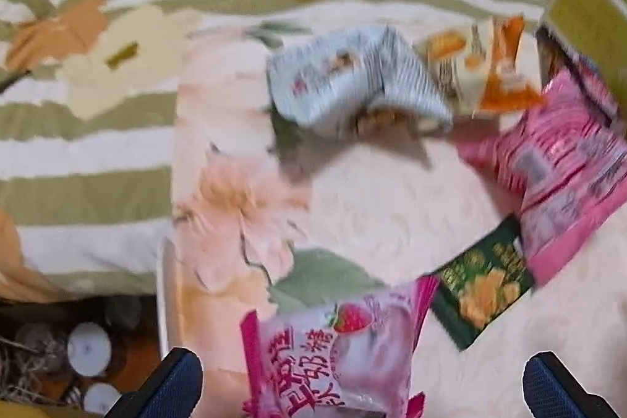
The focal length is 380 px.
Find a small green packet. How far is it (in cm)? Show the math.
Location: (486, 277)
Opposite edges: (464, 251), (507, 308)
Size in pixels = √((507 − 464)² + (308 − 251)²) = 71 px
Actual size ≈ 4.7 cm
Distance = focal length × actual size / size in pixels = 380 × 4.7 / 71 = 25.2 cm
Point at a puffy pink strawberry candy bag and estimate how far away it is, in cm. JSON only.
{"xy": [328, 370], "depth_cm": 16.4}
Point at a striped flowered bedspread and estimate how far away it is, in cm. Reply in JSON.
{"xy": [91, 10], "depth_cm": 52.3}
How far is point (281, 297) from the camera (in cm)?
21.7
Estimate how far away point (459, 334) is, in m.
0.225
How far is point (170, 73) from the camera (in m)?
0.498
